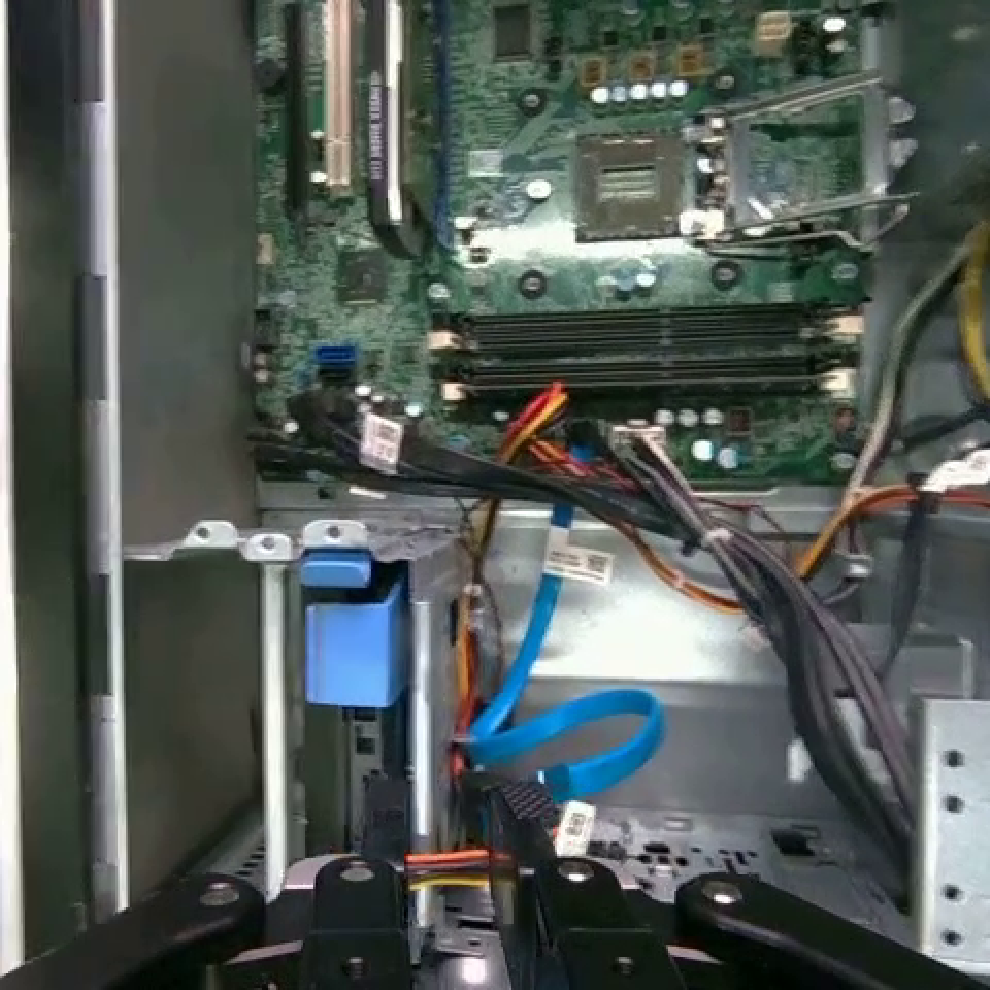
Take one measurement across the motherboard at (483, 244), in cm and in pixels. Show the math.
Physical size ≈ 24.8 cm
Endpoints: (256, 244), (873, 244)
Size in the image = 873 − 256 = 617 px
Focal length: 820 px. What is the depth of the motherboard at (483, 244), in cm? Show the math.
Distance from the camera = focal length × physical size / size in the image = 820 × 24.8 / 617 = 33.0 cm
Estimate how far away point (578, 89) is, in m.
0.328
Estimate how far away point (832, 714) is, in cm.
22.0
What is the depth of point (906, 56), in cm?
28.7
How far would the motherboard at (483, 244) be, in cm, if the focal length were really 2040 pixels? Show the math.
Distance from the camera = focal length × physical size / size in the image = 2040 × 24.8 / 617 = 82.0 cm
